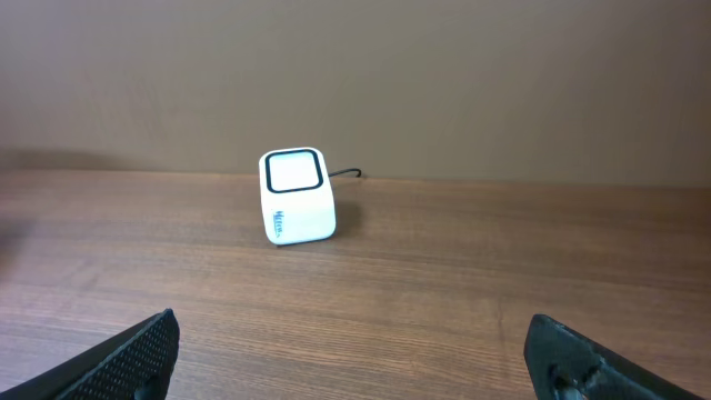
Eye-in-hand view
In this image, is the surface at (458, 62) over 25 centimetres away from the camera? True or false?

True.

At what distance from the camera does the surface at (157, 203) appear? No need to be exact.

Approximately 58 centimetres.

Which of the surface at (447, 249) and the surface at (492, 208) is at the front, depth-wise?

It's the surface at (447, 249).

